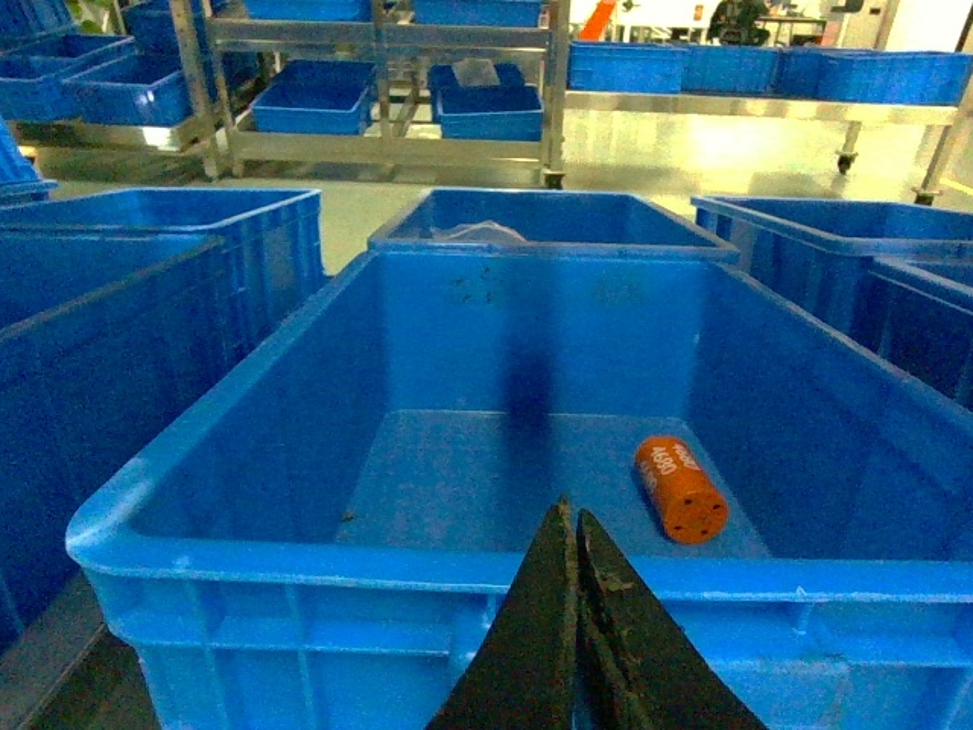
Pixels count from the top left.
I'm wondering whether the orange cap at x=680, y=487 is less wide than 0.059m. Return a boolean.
True
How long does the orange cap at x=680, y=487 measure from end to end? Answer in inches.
3.2in
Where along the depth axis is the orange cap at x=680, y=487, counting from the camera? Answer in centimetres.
41.1cm
